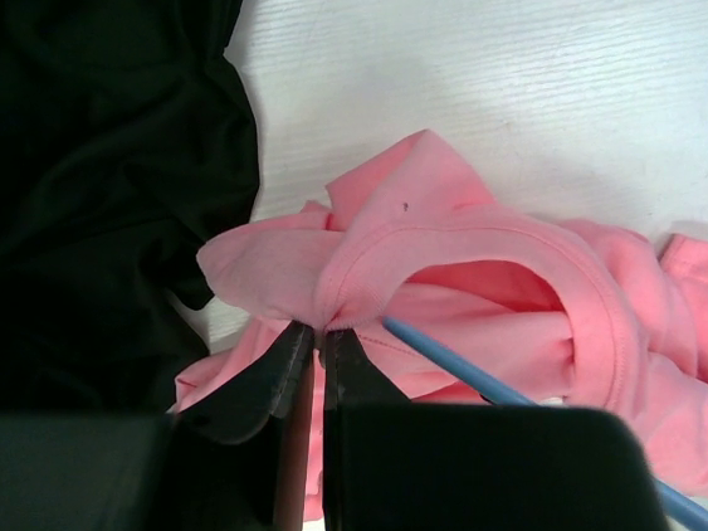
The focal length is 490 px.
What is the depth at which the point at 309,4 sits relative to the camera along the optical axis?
0.252 metres

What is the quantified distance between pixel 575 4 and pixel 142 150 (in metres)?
0.235

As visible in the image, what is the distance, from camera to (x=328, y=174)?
0.277 m

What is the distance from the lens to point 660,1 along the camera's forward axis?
0.253 metres

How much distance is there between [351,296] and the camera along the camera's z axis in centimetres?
13.7

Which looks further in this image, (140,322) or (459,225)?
(140,322)

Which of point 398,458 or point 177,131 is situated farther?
point 177,131

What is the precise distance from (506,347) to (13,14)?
0.283 meters

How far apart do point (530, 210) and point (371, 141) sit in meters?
0.099

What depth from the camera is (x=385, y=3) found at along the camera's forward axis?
25.2 centimetres

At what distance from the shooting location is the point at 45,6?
239 mm

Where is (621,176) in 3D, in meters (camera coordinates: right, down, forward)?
(0.150, -0.050, 0.279)

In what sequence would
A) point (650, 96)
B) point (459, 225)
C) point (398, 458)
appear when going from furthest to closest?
point (650, 96)
point (459, 225)
point (398, 458)

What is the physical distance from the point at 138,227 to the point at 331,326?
0.158 meters

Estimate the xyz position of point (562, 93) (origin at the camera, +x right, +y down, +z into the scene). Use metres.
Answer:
(0.111, -0.092, 0.266)

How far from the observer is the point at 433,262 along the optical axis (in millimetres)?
151

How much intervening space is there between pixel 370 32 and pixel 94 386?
26.0cm

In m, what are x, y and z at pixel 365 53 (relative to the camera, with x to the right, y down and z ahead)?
(0.006, -0.111, 0.259)

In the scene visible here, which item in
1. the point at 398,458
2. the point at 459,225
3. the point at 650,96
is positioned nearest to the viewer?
the point at 398,458

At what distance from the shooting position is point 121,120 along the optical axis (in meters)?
0.252

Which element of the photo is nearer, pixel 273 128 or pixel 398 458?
pixel 398 458

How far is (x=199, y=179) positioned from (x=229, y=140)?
1.07 inches

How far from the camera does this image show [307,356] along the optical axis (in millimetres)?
118
